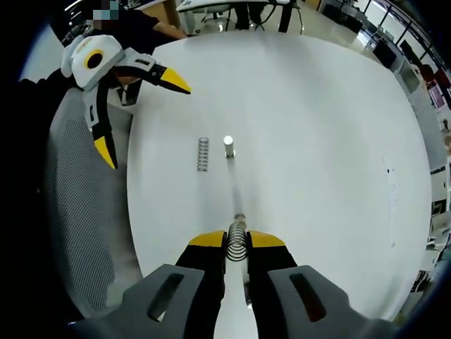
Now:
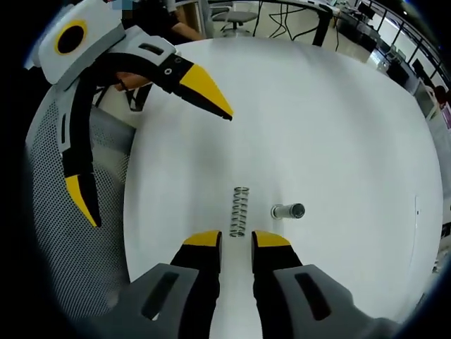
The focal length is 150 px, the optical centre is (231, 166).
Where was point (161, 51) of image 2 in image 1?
[148, 62]
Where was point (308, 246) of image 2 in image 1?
[257, 178]
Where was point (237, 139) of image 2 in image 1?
[202, 110]
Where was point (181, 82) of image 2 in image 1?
[161, 78]
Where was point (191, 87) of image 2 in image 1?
[167, 80]
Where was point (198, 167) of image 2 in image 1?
[177, 131]
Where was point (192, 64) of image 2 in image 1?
[166, 68]
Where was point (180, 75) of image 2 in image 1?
[160, 74]
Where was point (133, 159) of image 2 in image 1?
[133, 134]
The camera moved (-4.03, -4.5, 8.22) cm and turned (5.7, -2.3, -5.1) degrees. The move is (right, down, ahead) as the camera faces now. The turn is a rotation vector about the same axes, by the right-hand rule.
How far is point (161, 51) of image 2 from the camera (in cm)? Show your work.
In image 1: (148, 62)
Lens distortion: too large to triangulate
Estimated depth ~ 8.2 cm
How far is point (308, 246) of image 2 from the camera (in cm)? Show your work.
In image 1: (257, 178)
Lens distortion: too large to triangulate
Estimated depth ~ 13.4 cm
